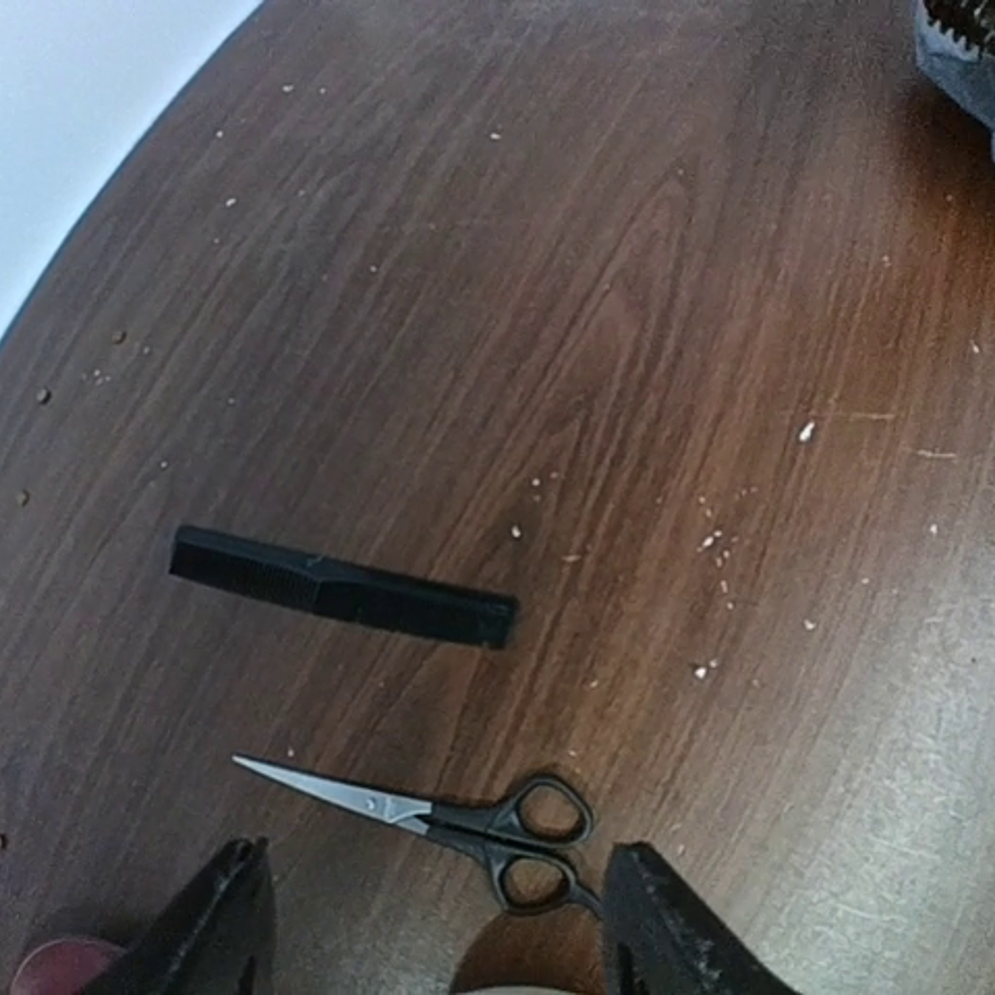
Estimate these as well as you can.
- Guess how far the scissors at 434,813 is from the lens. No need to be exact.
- 10 in
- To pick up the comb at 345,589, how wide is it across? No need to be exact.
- 1 in
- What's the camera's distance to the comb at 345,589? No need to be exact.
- 11 in
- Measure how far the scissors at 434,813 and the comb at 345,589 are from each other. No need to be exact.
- 4 in
